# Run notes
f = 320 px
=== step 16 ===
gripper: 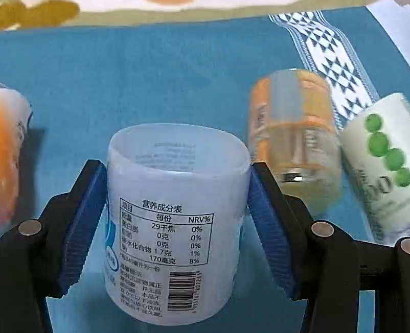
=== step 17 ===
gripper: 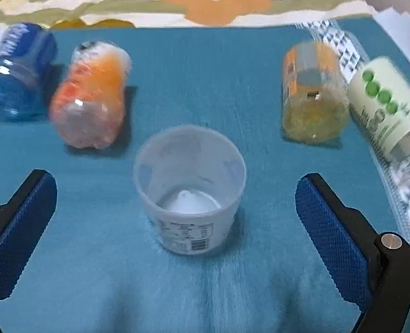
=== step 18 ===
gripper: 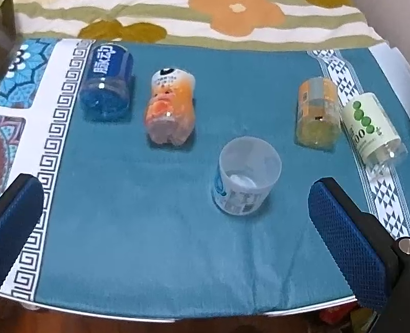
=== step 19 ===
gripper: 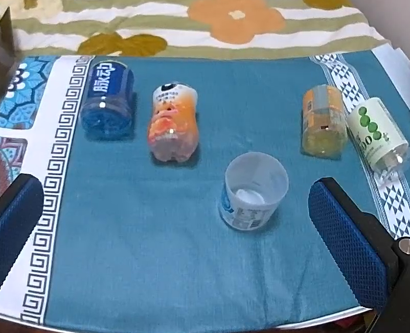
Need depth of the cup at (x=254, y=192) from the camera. Approximately 35 cm
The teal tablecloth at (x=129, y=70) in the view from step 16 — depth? Approximately 24 cm
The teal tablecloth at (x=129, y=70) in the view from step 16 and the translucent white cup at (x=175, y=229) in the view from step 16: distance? Approximately 18 cm
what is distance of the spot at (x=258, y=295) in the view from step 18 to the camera Approximately 31 cm
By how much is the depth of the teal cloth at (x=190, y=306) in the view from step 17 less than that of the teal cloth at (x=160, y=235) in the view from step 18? 13 cm
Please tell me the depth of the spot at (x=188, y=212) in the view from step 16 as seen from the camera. Approximately 10 cm
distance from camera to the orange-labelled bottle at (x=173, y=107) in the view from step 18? Approximately 34 cm
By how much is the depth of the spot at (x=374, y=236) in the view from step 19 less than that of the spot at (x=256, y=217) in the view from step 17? 15 cm
